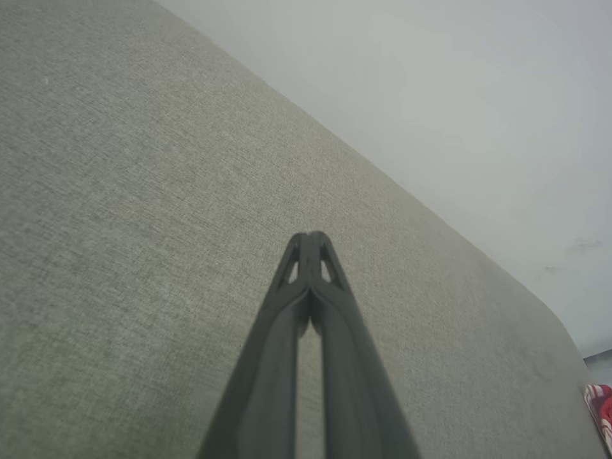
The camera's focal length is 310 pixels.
Input: Check which of the point at column 596, row 22 and the point at column 270, row 206 is farther from the camera.
Output: The point at column 596, row 22
Input: The point at column 256, row 196 — depth?
Output: 25.5 centimeters
Input: Which one is deeper in the image, the point at column 502, row 122 or the point at column 199, row 240?
Output: The point at column 502, row 122
Input: If I'm looking through this camera, how far away is the point at column 163, row 104?
Output: 25.5 centimeters
Input: Find the distance between the point at column 228, row 318 and the camera.
Output: 18.6 centimeters
Input: Estimate the real-world distance between the point at column 502, row 122 and the point at column 270, row 206.
Output: 54.0 centimeters
Input: How long would a straight line from the point at column 163, row 104 to the point at column 596, row 22 be?
Output: 65.8 centimeters
